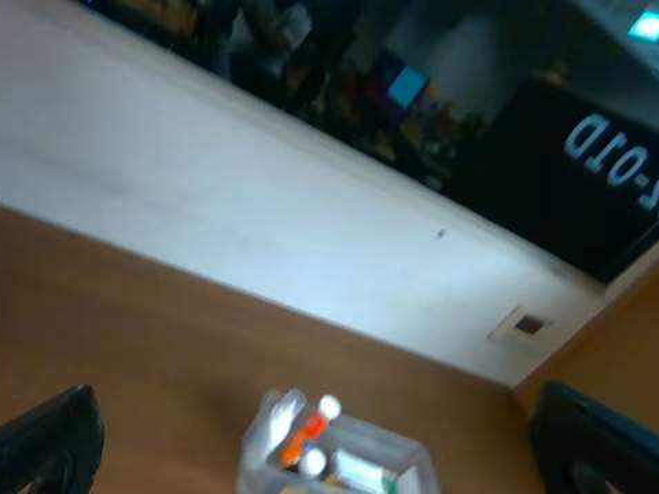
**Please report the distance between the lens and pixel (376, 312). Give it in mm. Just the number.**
1110

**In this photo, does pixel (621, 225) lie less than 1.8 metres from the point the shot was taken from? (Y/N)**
Y

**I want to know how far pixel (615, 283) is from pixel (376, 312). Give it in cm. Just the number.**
64.3

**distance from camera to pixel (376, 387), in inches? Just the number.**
39.3

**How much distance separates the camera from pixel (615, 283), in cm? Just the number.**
117.6

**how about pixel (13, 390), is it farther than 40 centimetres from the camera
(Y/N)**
Y

